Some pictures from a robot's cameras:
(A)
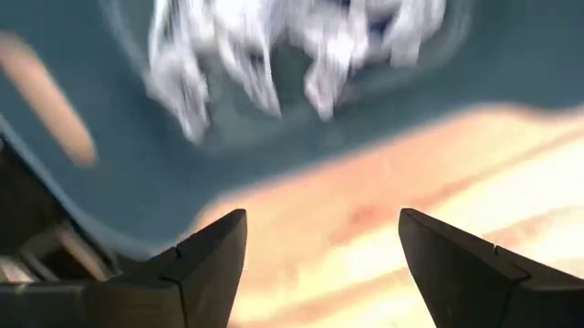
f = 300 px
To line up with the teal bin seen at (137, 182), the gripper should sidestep left.
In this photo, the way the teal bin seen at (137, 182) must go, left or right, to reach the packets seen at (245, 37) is right.
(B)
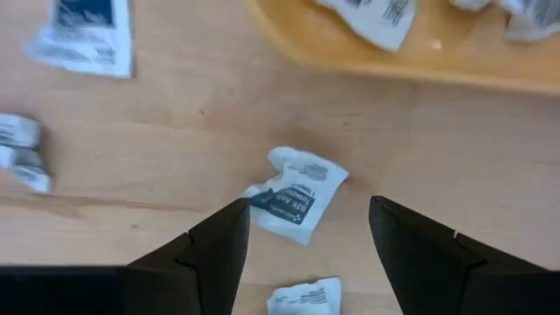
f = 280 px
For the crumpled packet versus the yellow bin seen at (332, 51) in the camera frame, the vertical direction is down.
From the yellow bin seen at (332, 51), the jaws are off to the left as seen in the photo.
